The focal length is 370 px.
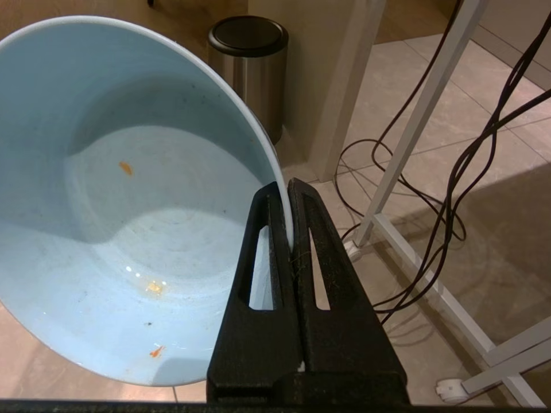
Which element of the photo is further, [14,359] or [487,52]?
[487,52]

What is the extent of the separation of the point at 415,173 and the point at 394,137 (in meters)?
0.157

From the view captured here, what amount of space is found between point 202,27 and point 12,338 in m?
1.410

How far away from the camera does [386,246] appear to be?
928 mm

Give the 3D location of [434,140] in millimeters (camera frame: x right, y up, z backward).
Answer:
(498, 207, -1193)

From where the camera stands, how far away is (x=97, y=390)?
0.657m

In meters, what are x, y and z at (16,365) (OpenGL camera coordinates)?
(-0.493, -0.303, -0.672)

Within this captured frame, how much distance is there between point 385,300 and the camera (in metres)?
0.838

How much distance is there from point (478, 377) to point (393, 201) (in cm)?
47.9

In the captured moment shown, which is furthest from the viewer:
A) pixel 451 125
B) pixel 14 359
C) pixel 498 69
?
pixel 498 69

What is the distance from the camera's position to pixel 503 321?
843 millimetres

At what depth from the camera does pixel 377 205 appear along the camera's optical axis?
2.444ft

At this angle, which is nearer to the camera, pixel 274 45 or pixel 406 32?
pixel 274 45

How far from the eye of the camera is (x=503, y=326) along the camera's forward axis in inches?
32.92

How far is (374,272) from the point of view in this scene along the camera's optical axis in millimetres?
879

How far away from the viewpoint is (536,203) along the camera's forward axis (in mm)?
1075

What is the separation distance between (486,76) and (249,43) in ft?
3.471

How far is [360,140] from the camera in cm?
118.0

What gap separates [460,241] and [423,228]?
0.323 feet

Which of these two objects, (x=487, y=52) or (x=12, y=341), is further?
(x=487, y=52)

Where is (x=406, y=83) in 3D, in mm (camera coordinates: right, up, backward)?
(490, 464, -1423)

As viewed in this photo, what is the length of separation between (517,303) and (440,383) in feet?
0.974

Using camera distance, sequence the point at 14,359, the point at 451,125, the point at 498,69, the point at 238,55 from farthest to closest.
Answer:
the point at 498,69, the point at 451,125, the point at 238,55, the point at 14,359
